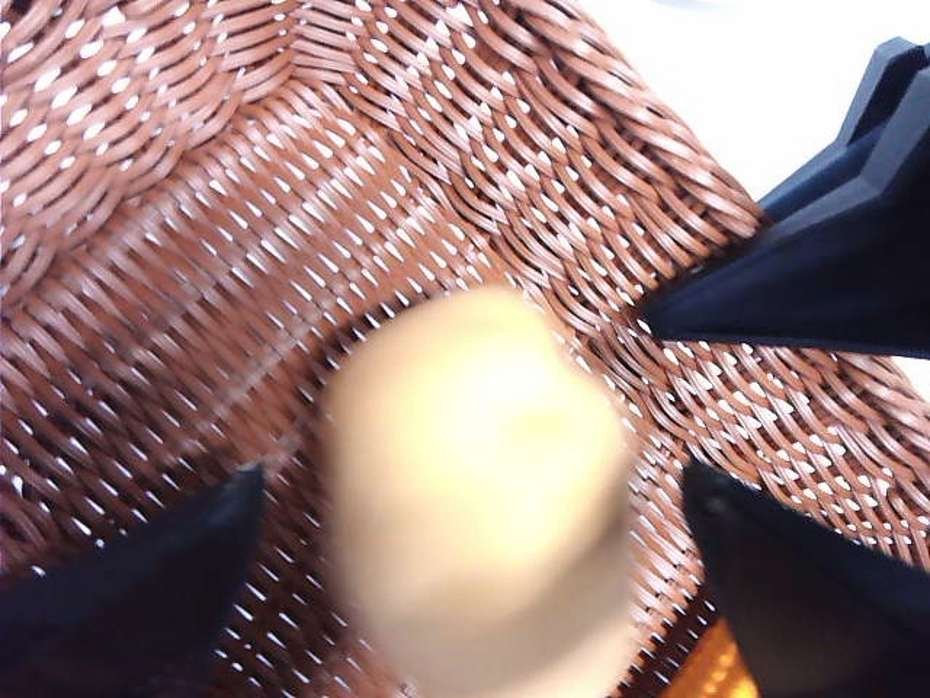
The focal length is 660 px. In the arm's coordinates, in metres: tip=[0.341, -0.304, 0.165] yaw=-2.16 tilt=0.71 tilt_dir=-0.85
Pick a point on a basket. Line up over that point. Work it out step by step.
Basket: pixel (525, 167)
Going straight down, the gripper lands at: (457, 494)
Gap right in the picture ≈ 0.023 m
Gap up in the picture ≈ 0.099 m
Picture right, in the arm's axes = (cos(yaw), sin(yaw)) = (cos(-2.16), sin(-2.16)) = (-0.556, -0.831)
Picture up, in the arm's axes = (-sin(yaw), cos(yaw)) = (0.831, -0.556)
Move = gap right × picture right + gap up × picture up = 0.023 × (-0.556, -0.831) + 0.099 × (0.831, -0.556) = (0.069, -0.074) m
Target = tip + move = (0.341, -0.304) + (0.069, -0.074) = (0.410, -0.378) m
Length of the move = √(0.069² + (-0.074)²) = 0.101 m
Lined up before the move (within 0.02 m)? 0.101 ≥ 0.02, so no
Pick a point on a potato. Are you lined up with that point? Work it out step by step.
Potato: pixel (480, 451)
Going straight down, the gripper lands at: (457, 494)
Gap right in the picture ≈ 0.006 m
Gap up in the picture ≈ 0.010 m
Picture right, in the arm's axes = (cos(yaw), sin(yaw)) = (cos(-2.16), sin(-2.16)) = (-0.556, -0.831)
Picture up, in the arm's axes = (-sin(yaw), cos(yaw)) = (0.831, -0.556)
Move = gap right × picture right + gap up × picture up = 0.006 × (-0.556, -0.831) + 0.010 × (0.831, -0.556) = (0.005, -0.011) m
Target = tip + move = (0.341, -0.304) + (0.005, -0.011) = (0.346, -0.315) m
Length of the move = √(0.005² + (-0.011)²) = 0.012 m
Lined up (within 0.02 m)? 0.012 < 0.02, so yes
